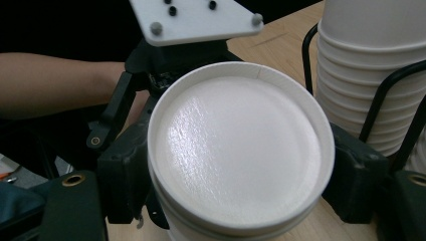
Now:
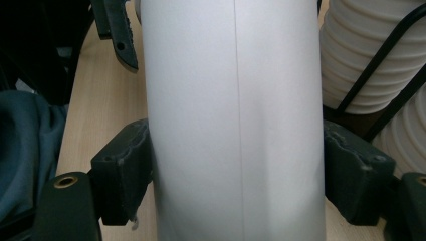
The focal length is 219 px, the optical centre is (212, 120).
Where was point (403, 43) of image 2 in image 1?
[390, 100]
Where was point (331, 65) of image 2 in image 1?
[334, 120]
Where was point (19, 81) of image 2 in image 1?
[57, 158]
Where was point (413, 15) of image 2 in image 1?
[387, 81]
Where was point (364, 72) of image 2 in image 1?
[365, 125]
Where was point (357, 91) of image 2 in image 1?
[365, 140]
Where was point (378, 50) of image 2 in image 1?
[370, 107]
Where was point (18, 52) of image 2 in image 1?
[63, 141]
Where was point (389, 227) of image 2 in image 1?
on the gripper
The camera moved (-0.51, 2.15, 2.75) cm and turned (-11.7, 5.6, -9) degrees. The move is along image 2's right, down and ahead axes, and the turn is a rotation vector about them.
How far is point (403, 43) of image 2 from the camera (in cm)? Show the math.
Same point in image 1: (390, 100)
Lens distortion: small
Without the rotation = (390, 100) rotated by (11.7, -5.6, 9) degrees = (365, 82)
Disparity in y = 82 - 43 = 39 px
Pixels from centre = 82 - 120 = -38 px
Depth = (focal length * move down - pixels from centre * move ahead) / disparity = (219 * 2.15 - (-38) * 2.75) / 39 = (470.85 - (-104.5)) / 39 = 575.35 / 39 = 14.8 cm
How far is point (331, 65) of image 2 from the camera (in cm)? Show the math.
Same point in image 1: (334, 120)
Lens distortion: small
Without the rotation = (334, 120) rotated by (11.7, -5.6, 9) degrees = (311, 93)
Disparity in y = 93 - 65 = 28 px
Pixels from centre = 93 - 120 = -27 px
Depth = (focal length * move down - pixels from centre * move ahead) / disparity = (219 * 2.15 - (-27) * 2.75) / 28 = (470.85 - (-74.25)) / 28 = 545.1 / 28 = 19.5 cm
